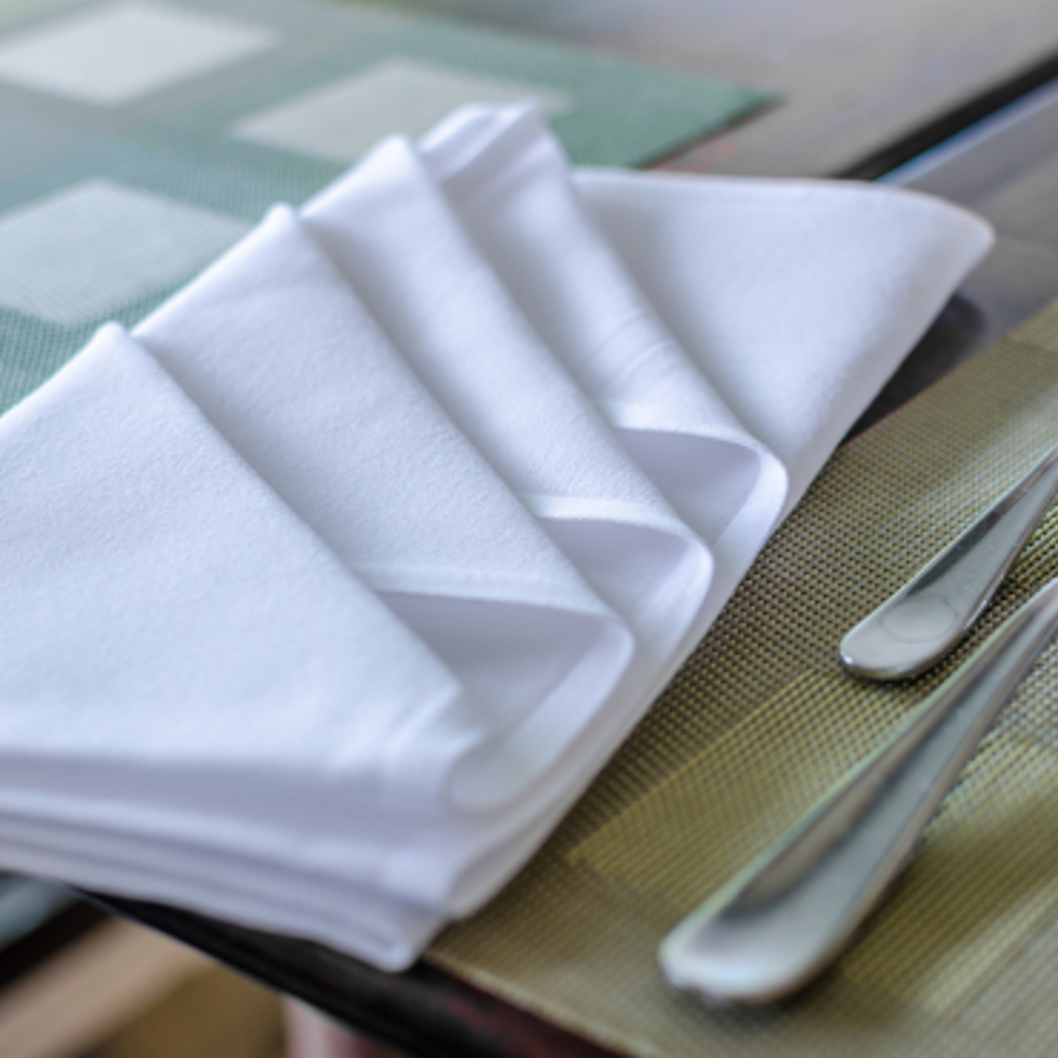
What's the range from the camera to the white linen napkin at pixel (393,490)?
49.7 cm.
